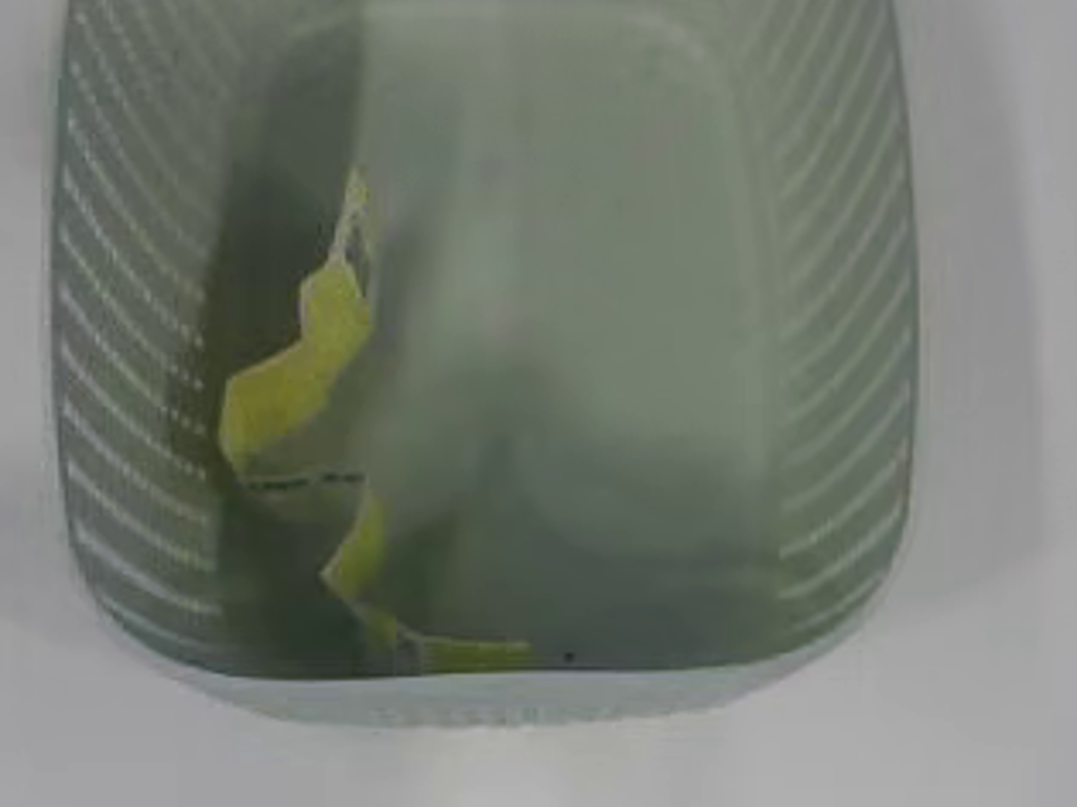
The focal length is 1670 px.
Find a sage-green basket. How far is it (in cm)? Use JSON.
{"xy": [842, 292], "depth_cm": 35.0}
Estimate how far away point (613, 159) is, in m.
0.397
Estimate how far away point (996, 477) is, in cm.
38.1
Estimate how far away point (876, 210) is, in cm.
32.4
